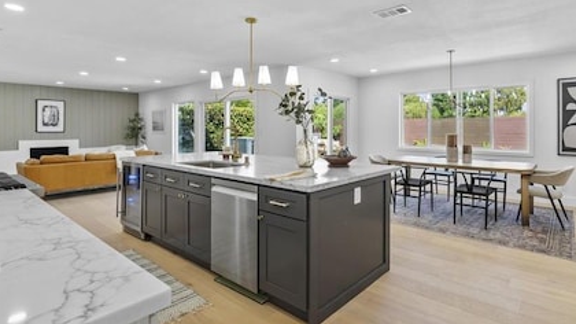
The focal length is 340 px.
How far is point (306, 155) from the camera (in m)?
2.811
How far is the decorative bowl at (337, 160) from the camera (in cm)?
294.9
